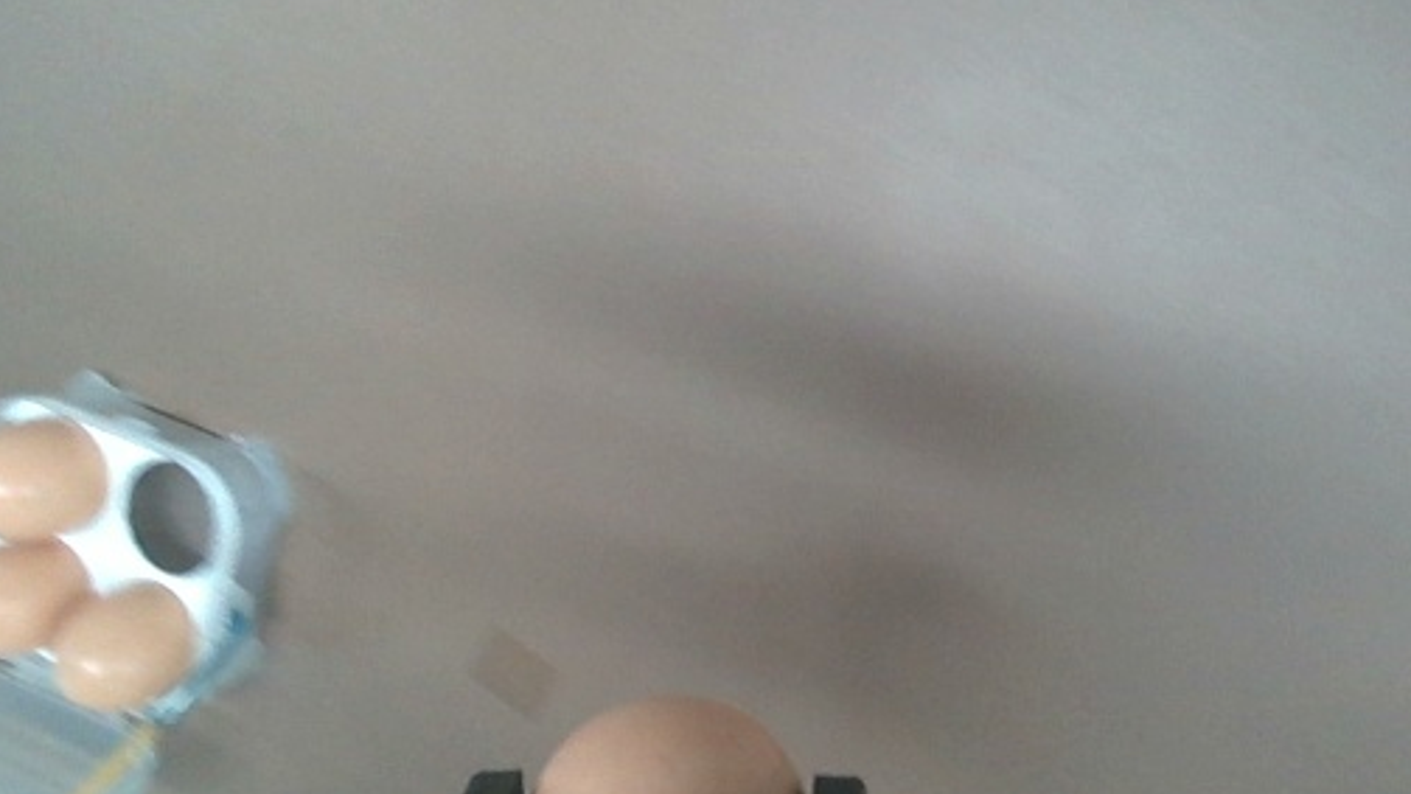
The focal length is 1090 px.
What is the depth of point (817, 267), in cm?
33.5
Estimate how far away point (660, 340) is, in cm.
35.0
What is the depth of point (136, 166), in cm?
38.3
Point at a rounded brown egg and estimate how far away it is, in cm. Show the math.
Pixel: (124, 646)
Edge pixels: (106, 596), (142, 705)
Span in the image = √((142 - 106)² + (705 - 596)²) = 115 px
Real span ≈ 3.9 cm
Depth = focal length · real span / span in the image = 1090 · 3.9 / 115 = 37.0 cm
